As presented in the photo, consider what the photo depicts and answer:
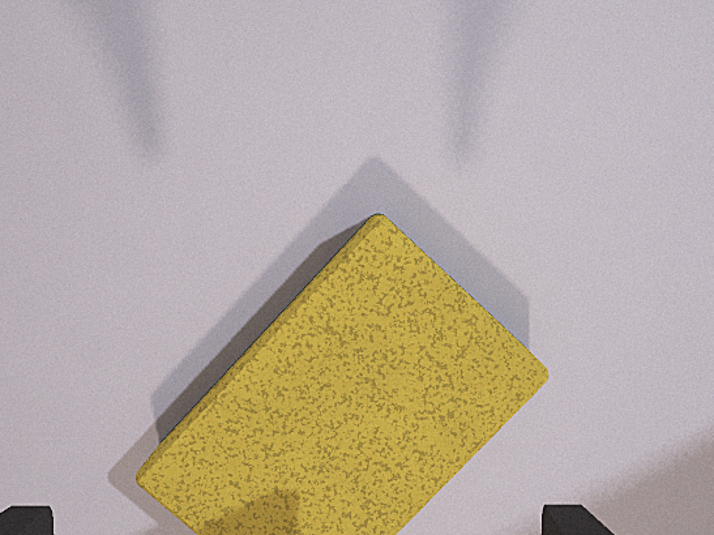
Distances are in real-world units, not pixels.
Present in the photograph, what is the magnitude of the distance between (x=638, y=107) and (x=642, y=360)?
83 millimetres

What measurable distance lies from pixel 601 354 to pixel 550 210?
0.167 ft

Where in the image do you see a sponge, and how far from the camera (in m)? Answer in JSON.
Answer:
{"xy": [343, 412], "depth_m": 0.184}

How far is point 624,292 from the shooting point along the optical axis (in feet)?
0.666

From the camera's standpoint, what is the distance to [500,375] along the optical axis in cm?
18.2

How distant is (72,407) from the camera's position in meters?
0.210

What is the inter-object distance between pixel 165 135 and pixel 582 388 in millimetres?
159

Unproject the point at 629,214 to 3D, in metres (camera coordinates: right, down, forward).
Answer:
(0.088, -0.017, 0.200)

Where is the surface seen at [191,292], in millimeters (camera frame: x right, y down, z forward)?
(-54, 8, 205)

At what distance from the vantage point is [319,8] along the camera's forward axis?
19.3cm

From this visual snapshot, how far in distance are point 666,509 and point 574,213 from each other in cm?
10.7

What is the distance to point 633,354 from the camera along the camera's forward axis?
0.206 m

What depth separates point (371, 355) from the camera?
7.16 inches

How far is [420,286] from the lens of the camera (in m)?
0.179

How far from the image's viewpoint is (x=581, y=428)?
0.209 m
